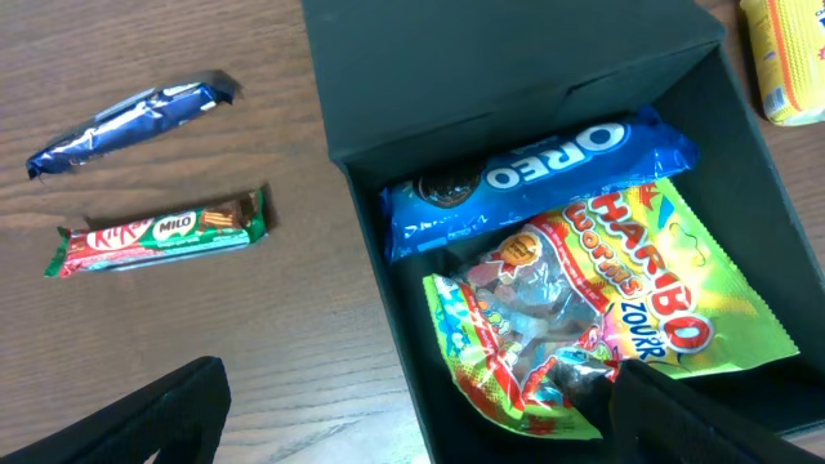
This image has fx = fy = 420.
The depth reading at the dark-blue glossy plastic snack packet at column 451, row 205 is 23.2 centimeters.
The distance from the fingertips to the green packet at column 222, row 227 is 20.6 centimeters.
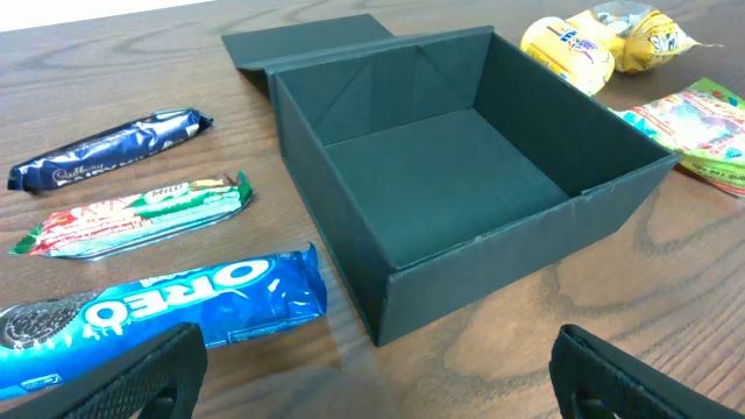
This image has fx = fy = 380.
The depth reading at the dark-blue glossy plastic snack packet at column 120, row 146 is 28.9 centimeters.
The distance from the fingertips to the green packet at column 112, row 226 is 21.9 centimeters.
